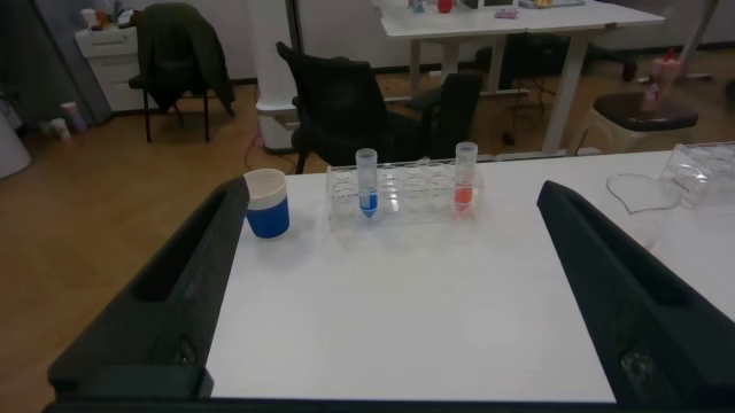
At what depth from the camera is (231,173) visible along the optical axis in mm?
2114

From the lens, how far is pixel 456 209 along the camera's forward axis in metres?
0.585

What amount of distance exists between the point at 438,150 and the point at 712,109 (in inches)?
94.70

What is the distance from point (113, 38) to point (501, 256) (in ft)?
10.152

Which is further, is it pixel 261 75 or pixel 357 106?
pixel 261 75

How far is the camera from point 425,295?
18.71 inches

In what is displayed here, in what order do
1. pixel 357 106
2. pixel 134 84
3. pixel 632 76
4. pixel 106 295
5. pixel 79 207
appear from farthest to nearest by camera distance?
pixel 632 76, pixel 134 84, pixel 79 207, pixel 106 295, pixel 357 106

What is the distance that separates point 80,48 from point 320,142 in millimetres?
2419

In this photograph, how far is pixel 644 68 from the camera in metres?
3.063

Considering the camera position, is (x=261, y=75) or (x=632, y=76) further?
(x=632, y=76)

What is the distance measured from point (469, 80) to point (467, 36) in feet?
1.758

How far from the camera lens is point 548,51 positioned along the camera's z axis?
2.991 meters

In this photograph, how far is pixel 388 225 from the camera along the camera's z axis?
585 mm

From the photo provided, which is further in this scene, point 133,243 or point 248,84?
point 248,84

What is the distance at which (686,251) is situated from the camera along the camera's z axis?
508 millimetres

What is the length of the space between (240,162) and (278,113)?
375 mm

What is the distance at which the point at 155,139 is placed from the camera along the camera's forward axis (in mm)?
2535

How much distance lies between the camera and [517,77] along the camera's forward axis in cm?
306.1

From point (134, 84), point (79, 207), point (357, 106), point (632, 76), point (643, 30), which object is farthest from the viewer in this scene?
point (643, 30)

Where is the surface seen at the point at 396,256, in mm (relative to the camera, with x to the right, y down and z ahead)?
(51, 73, 532)

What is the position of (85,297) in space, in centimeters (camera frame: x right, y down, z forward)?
(-107.9, 36.2, 143.9)

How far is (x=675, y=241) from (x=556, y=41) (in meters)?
3.169

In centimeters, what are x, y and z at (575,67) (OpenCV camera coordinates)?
(101.9, -65.5, 174.2)
